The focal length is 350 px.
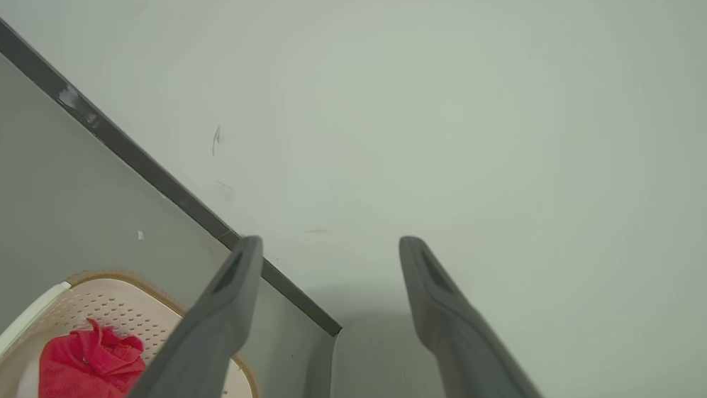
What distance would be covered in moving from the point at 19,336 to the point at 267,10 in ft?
1.48

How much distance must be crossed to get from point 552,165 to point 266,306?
613mm

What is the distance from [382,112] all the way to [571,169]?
0.33 meters

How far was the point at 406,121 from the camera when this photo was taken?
55.7cm

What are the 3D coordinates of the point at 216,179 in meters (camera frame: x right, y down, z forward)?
(-0.252, -0.035, 0.630)

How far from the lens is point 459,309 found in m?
0.08

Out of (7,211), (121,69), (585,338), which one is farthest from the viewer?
(585,338)

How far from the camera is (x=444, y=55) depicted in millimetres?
496

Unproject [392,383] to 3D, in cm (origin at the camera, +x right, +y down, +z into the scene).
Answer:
(6.5, 30.7, 57.8)

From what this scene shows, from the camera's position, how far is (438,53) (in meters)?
0.49

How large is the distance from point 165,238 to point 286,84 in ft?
1.14

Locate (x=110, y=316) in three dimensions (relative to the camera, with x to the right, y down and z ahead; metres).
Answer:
(-0.290, 0.140, 0.396)

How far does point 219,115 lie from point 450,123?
372mm

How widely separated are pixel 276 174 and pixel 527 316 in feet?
2.15

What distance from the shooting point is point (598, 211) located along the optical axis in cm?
63.7

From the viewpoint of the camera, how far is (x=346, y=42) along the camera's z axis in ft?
1.61

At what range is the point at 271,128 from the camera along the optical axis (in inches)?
22.37

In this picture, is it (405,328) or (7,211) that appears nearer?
(7,211)

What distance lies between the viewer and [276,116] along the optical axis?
1.830ft

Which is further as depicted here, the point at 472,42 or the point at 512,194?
the point at 512,194

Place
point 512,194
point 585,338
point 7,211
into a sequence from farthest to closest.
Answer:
point 585,338, point 512,194, point 7,211

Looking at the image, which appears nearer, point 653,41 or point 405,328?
point 653,41

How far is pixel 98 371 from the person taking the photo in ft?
1.17
